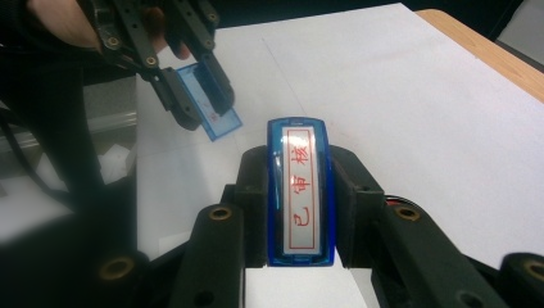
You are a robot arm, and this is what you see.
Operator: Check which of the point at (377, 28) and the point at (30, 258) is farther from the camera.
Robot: The point at (377, 28)
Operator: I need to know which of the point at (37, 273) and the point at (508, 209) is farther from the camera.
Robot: The point at (508, 209)
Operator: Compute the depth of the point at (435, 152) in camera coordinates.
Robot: 30.6 cm
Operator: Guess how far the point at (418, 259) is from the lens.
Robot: 5.3 cm
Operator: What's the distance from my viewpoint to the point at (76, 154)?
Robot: 42.9 cm
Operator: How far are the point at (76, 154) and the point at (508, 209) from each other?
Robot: 55.4 cm
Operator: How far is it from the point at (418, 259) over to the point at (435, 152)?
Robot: 29.5 cm
